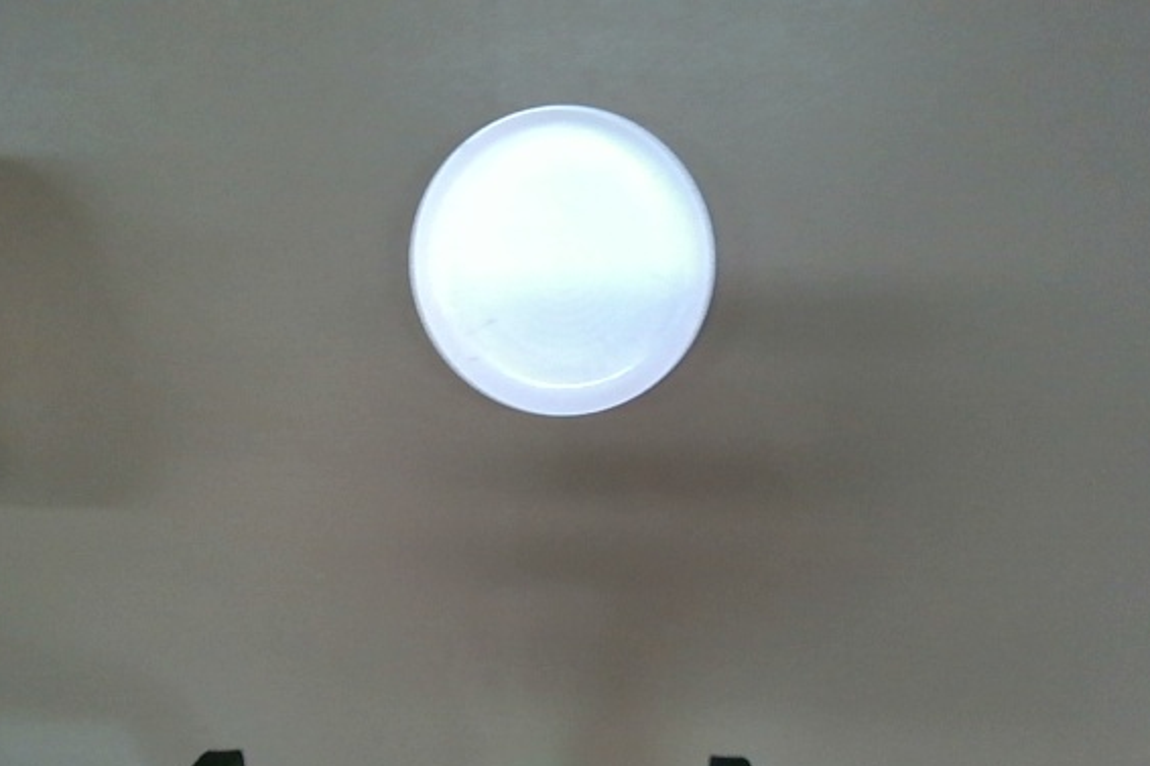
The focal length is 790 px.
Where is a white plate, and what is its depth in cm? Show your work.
Location: (563, 246)
Opposite edges: (562, 106), (562, 413)
Apparent size = 413 − 106 = 307 px
True size ≈ 18.2 cm
Distance from the camera = focal length × true size / apparent size = 790 × 18.2 / 307 = 46.8 cm
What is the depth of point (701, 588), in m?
0.563
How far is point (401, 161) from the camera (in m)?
0.483
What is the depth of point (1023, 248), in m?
0.448
